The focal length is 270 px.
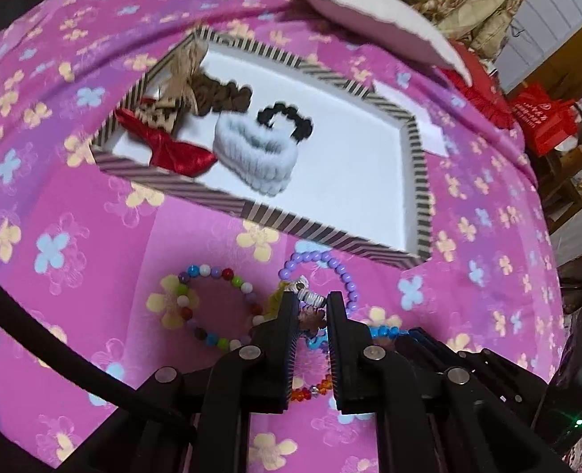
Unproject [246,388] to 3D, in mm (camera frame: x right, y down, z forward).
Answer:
(-13, 43, 68)

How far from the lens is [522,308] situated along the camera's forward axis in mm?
341

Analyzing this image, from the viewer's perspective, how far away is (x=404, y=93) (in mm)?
432

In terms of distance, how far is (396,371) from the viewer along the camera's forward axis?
0.067m

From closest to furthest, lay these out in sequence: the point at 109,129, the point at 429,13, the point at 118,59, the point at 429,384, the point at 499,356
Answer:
1. the point at 429,384
2. the point at 499,356
3. the point at 109,129
4. the point at 118,59
5. the point at 429,13

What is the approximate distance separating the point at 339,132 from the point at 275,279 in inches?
7.94

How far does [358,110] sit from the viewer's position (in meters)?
0.350

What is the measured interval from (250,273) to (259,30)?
0.373 m

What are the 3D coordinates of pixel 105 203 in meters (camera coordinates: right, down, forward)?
(-0.163, -0.027, 0.199)

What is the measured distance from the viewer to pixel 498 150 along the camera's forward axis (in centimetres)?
52.0

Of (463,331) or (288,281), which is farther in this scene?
(463,331)

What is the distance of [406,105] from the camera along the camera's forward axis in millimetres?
405

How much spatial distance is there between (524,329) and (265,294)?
1.481 feet

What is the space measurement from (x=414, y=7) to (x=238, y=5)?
666mm

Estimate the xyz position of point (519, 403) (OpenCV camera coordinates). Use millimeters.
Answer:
(158, 122, 115)

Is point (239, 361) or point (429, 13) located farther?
point (429, 13)

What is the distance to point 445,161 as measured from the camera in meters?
0.393

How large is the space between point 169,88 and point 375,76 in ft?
1.200

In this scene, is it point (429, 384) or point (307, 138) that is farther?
point (307, 138)

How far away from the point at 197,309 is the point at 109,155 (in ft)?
0.465

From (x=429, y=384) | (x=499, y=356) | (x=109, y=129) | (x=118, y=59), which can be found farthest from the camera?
(x=118, y=59)

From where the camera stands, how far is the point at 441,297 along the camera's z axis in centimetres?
28.1

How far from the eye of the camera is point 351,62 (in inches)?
16.23
